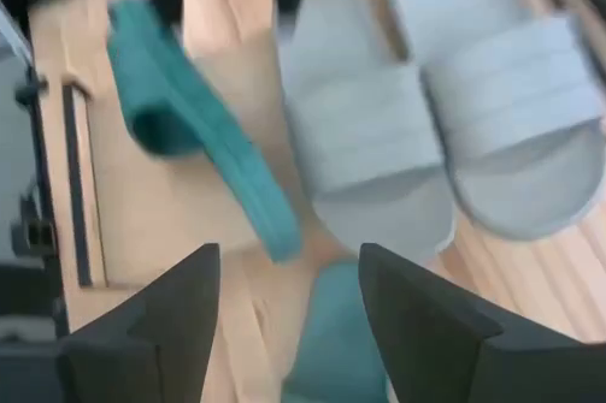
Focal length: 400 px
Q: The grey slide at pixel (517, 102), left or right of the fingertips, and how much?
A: 15.4 centimeters to the right
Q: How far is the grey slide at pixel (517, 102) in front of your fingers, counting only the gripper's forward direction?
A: 15.8 centimeters
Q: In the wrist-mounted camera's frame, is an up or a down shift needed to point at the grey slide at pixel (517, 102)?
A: Up
